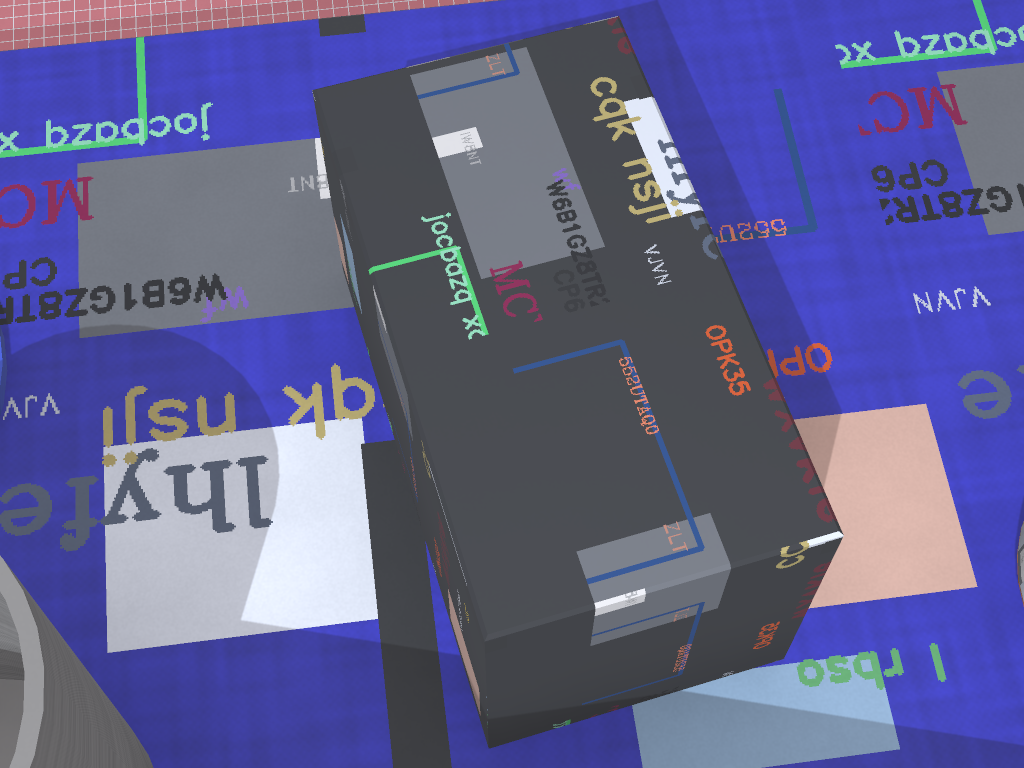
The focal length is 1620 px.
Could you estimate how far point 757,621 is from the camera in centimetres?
32.1

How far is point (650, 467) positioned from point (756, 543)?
24 millimetres

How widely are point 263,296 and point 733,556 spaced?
6.17 inches

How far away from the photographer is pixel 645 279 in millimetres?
314

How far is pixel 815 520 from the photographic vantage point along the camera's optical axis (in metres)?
0.291

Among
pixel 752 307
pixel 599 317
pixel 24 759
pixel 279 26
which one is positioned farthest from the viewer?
pixel 279 26

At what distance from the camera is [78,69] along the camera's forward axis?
0.428 m

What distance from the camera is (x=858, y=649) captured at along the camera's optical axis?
355 mm

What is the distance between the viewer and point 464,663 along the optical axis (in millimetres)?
347

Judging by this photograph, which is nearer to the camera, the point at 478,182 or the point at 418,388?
the point at 418,388

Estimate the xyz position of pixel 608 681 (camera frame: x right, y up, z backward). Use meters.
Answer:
(0.019, -0.060, -0.327)

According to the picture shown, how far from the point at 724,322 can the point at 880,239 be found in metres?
0.111

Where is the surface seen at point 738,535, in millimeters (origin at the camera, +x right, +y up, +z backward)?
(40, -27, -289)

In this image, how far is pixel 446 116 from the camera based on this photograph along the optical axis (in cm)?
33.2

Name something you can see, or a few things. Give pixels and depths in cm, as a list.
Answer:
- box (569, 380): 30.4 cm

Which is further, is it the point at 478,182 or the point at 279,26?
the point at 279,26

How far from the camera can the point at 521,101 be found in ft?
1.094

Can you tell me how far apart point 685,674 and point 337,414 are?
0.103 metres
